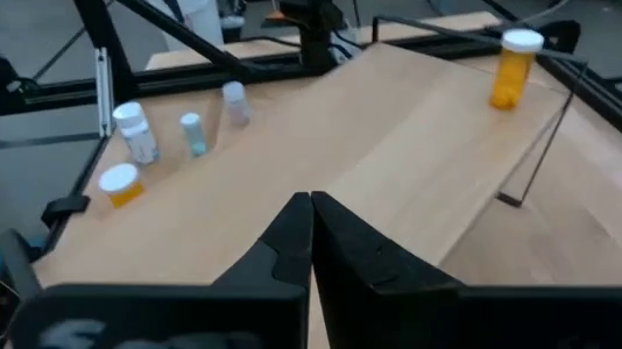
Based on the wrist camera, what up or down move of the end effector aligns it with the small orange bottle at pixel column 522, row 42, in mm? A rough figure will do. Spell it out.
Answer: Up twenty-seven millimetres
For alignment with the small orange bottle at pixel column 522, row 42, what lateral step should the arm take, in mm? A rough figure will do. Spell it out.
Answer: Right one hundred seventy-eight millimetres
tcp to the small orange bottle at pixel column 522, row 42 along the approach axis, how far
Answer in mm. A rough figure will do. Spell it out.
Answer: One hundred ninety-three millimetres
